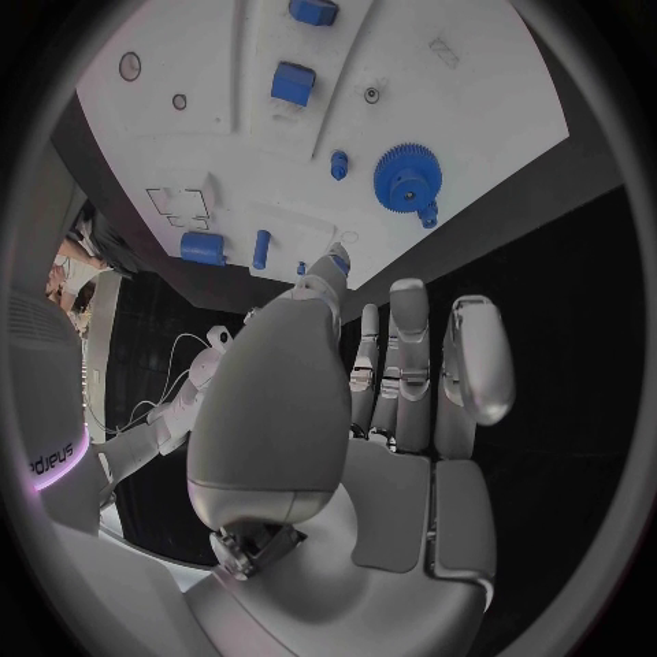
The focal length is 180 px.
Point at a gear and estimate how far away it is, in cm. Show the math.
Position in the image: (404, 177)
Opposite edges: (407, 144), (407, 211)
Apparent span = 211 − 144 = 67 px
Actual span ≈ 4.9 cm
Depth = focal length × actual span ÷ apparent span = 180 × 4.9 ÷ 67 = 13.2 cm
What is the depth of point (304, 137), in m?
0.107
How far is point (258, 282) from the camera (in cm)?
37.8
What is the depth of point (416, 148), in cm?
10.9
